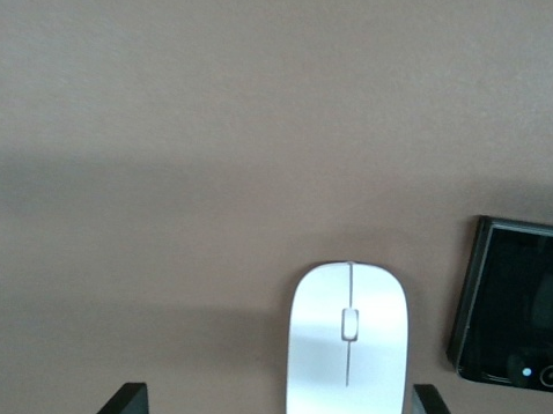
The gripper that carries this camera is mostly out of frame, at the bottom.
Q: Is the mouse to the gripper's left or to its right?
[1] right
[2] left
A: 1
Q: What depth would a depth sensor at the camera report for the mouse?
[1] 108 millimeters
[2] 208 millimeters
A: 2
Q: Need the vertical delta between the gripper's pointing axis and the mouse in gripper coordinates. Answer in millimetres.
A: up 2 millimeters
